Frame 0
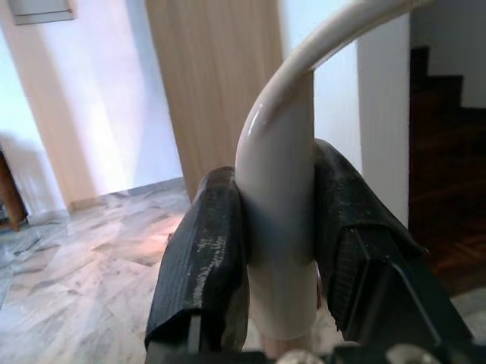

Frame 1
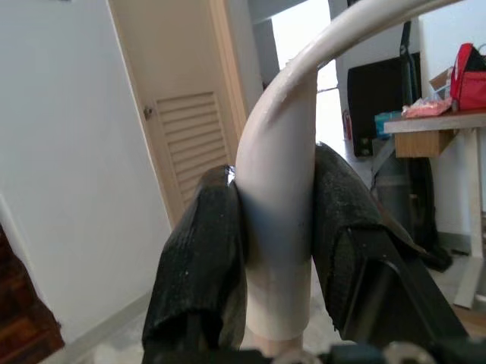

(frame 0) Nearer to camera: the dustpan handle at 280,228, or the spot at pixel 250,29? The dustpan handle at 280,228.
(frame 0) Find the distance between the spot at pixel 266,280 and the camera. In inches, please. 3.4 in.
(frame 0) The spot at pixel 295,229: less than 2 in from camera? No.
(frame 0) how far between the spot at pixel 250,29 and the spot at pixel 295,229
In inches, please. 40.1 in.
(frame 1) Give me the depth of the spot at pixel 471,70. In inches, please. 33.4 in.
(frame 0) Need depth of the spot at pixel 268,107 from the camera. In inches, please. 2.5 in.
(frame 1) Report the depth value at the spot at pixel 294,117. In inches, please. 2.6 in.
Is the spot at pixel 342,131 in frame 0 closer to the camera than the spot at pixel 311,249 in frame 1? No.
